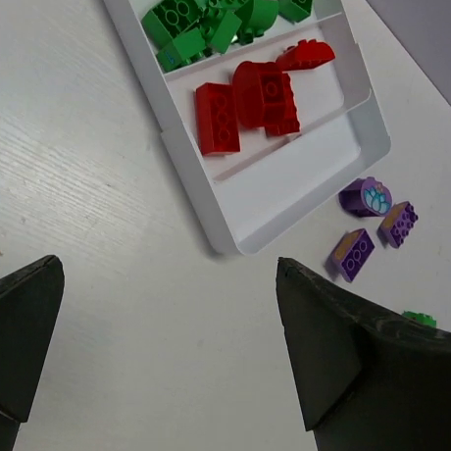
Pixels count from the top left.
To tow the purple lego at pixel <356, 247> farther from the small green studded plastic brick at pixel <183, 51>, which way should the robot drag it, left or right?
Right
Would a hand coming straight in from the right edge of the frame pass the purple lego at pixel <356, 247>'s horizontal position before reaching the small green studded plastic brick at pixel <183, 51>'s?
Yes
